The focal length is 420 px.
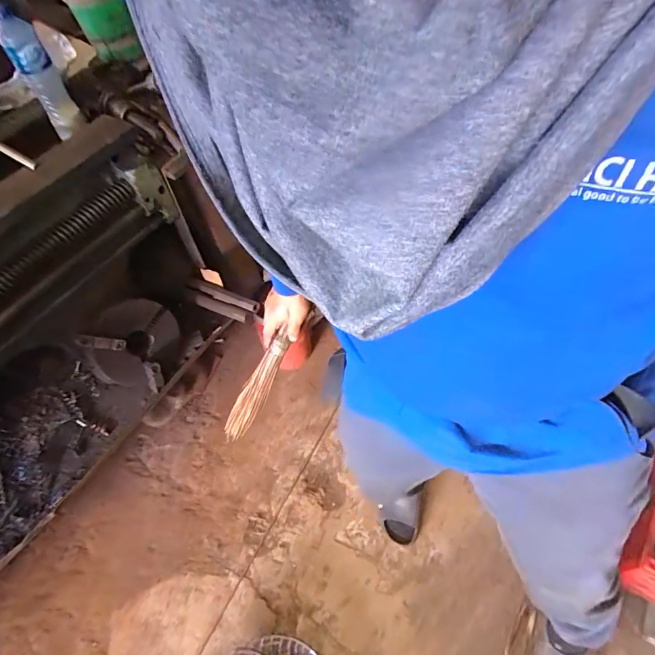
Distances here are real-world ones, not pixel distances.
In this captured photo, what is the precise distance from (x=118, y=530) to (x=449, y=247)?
1.383 m

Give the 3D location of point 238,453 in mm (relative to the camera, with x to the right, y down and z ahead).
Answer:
(-278, 391, 1277)

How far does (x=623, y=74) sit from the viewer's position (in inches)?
4.56

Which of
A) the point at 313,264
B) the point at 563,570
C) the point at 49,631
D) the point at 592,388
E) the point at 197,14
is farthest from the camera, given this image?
the point at 49,631

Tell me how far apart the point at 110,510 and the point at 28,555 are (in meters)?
0.216

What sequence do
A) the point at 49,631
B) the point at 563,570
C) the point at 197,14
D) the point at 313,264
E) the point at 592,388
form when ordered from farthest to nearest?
the point at 49,631
the point at 563,570
the point at 592,388
the point at 313,264
the point at 197,14

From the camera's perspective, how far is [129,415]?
3.701 feet

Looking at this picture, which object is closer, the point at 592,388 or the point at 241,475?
the point at 592,388

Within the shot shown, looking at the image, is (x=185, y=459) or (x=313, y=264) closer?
(x=313, y=264)

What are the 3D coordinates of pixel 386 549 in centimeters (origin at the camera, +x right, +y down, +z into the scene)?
(15.5, 58.9, 110.9)

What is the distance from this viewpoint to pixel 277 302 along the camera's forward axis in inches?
26.18

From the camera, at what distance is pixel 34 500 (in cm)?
100.2

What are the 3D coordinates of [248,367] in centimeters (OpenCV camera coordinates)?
(-29.1, 14.9, 151.6)

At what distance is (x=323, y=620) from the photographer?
40.32 inches

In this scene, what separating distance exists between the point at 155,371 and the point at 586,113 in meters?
1.131

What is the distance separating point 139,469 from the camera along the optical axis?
50.35 inches

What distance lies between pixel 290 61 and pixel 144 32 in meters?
0.141

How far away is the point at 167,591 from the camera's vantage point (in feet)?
3.554

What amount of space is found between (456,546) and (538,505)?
658 millimetres

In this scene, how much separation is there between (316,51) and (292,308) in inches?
20.68

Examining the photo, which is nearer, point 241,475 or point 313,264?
point 313,264

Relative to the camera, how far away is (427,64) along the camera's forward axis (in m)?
0.124

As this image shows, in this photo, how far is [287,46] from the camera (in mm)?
141
